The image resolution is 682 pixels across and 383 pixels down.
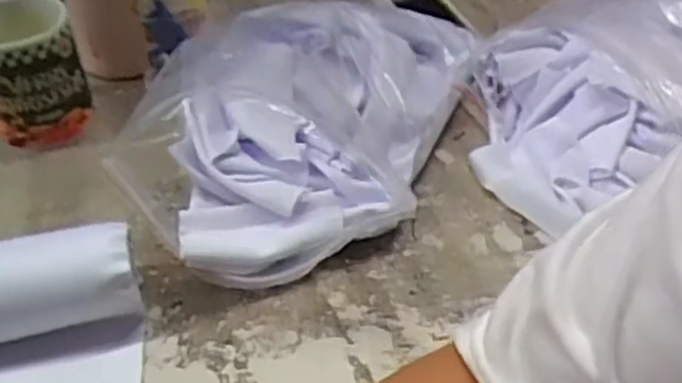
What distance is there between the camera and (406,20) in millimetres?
648

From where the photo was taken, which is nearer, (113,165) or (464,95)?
(113,165)

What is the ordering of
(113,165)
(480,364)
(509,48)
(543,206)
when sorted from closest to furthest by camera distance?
(480,364), (113,165), (543,206), (509,48)

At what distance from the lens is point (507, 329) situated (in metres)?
0.30

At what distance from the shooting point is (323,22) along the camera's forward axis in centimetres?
53.6

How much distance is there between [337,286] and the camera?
0.51m

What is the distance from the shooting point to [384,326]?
484 mm

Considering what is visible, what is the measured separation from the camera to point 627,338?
0.868 ft

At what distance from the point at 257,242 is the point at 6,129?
252 millimetres

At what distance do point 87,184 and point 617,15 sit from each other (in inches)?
16.69

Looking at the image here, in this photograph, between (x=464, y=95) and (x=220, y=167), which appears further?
(x=464, y=95)

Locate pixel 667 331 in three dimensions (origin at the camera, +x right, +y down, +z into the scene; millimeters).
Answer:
(110, 47, 255)

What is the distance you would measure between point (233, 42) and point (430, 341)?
25.5cm

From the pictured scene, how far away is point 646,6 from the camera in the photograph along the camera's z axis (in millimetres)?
582

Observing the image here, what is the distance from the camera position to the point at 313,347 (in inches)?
18.77

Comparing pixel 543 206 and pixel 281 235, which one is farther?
pixel 543 206

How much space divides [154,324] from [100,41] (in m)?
0.28

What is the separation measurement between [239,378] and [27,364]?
0.431 feet

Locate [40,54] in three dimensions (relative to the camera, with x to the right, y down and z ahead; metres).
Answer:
(-0.224, -0.103, 0.578)

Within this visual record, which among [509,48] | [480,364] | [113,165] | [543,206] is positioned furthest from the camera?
[509,48]

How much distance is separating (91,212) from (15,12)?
6.60 inches

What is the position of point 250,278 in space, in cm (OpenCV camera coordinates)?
(-5.7, 5.5, 48.8)

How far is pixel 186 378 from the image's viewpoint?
46.5cm
